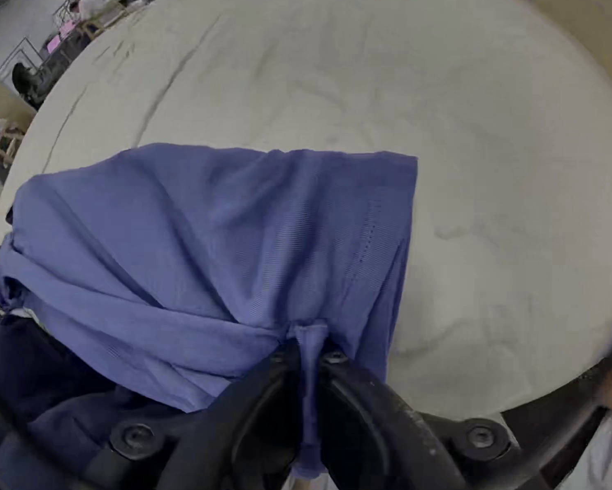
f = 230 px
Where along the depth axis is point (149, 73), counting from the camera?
0.169 m.
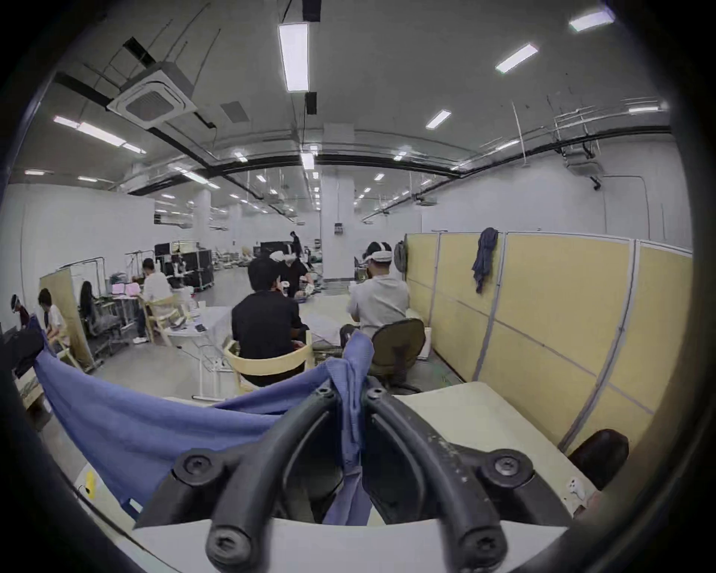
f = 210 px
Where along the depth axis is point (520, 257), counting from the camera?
1.156 m.
